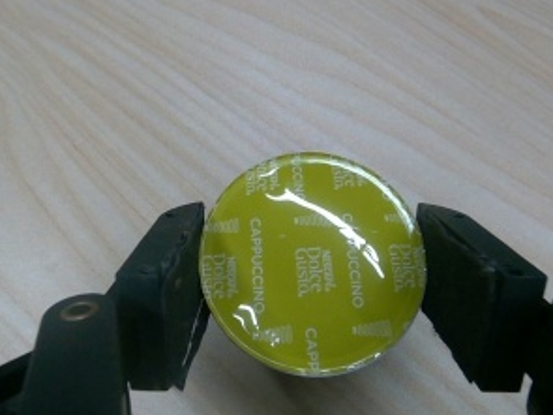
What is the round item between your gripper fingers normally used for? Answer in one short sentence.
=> It is used to make a cappuccino in a capsule coffee machine.
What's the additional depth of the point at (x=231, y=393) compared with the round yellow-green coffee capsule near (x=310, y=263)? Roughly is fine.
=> Approx. 38 mm
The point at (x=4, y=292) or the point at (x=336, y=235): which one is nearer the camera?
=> The point at (x=336, y=235)
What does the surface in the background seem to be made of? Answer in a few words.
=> Light wood or wood-look laminate
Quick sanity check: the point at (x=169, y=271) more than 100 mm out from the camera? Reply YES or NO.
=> NO
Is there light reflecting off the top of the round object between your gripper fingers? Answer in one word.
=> Yes
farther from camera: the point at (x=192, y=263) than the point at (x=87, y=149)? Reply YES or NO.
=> NO
